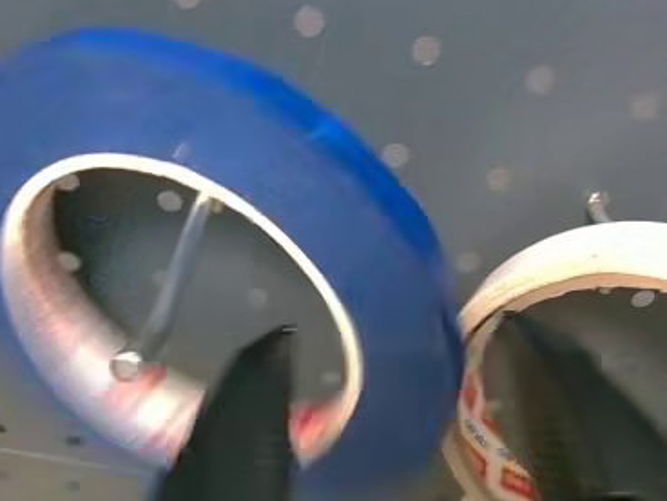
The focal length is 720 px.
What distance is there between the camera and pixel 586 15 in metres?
0.134

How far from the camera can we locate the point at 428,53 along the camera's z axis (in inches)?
5.59

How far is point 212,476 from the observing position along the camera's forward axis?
9.1cm

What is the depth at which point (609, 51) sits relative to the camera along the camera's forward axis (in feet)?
0.454

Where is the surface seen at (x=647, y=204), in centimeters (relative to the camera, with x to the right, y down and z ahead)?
(6.9, -1.0, 15.3)

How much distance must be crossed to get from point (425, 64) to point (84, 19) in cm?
6.7

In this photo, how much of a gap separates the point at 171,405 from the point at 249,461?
4.10 inches

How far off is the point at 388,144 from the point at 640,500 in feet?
0.298

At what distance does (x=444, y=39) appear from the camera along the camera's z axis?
0.141m

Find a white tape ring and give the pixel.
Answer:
(660, 394)

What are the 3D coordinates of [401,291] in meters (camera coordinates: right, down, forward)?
(0.012, 0.008, 0.127)

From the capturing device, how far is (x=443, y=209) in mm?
161

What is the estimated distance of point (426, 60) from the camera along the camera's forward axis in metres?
0.143

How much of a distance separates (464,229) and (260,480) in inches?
3.54

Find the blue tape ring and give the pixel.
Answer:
(180, 251)

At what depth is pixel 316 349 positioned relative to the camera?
169 mm
